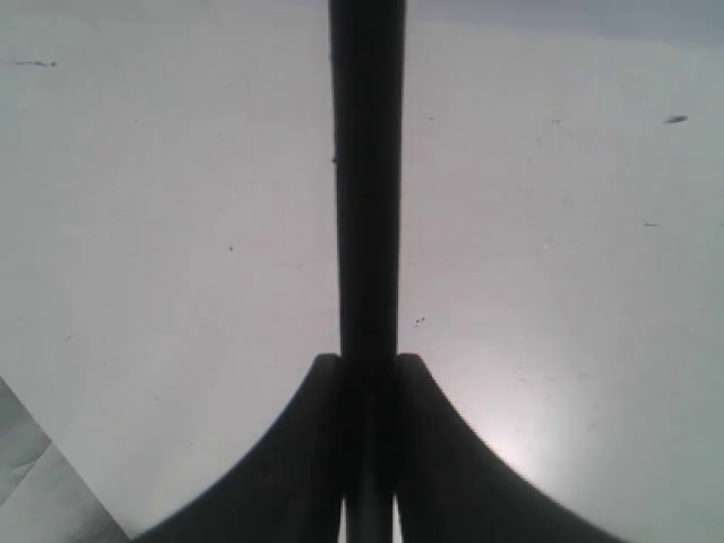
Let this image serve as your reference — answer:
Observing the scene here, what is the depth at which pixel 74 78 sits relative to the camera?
10.57 inches

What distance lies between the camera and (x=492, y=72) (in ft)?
0.625

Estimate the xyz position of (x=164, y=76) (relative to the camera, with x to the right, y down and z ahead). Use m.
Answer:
(-0.086, -0.074, 0.246)

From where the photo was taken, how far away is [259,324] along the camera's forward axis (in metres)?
0.338

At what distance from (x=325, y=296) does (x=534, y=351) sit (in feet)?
0.356

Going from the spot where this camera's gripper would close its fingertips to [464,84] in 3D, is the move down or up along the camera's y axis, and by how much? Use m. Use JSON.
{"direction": "up", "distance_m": 0.089}

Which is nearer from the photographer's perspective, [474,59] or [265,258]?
[474,59]

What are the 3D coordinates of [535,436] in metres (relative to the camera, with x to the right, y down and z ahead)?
(0.094, 0.103, 0.303)

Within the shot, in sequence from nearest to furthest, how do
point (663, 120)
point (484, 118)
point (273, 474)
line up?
point (273, 474), point (663, 120), point (484, 118)

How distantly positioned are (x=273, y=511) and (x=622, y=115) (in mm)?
168

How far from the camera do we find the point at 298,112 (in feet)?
0.757

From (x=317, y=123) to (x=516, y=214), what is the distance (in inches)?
3.50

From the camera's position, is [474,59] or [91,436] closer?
[474,59]

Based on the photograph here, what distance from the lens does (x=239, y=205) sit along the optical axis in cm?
27.9

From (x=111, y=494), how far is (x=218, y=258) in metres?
0.551

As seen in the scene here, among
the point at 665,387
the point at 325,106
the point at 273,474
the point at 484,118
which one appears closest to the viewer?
the point at 273,474

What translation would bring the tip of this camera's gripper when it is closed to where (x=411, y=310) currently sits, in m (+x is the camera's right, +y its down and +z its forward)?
(0.023, 0.001, 0.159)

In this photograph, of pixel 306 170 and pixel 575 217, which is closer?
pixel 575 217

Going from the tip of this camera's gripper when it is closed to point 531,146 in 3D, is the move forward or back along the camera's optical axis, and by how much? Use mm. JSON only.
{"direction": "forward", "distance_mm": 82}

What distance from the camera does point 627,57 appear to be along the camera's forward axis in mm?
172

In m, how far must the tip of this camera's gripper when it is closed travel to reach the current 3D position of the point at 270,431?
0.037

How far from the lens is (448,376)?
0.299m

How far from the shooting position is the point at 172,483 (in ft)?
1.924

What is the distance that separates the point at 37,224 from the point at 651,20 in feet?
1.173

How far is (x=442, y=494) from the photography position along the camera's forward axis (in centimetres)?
6.8

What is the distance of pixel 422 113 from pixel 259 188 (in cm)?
9.4

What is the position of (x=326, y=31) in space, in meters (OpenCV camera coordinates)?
(-0.013, -0.078, 0.204)
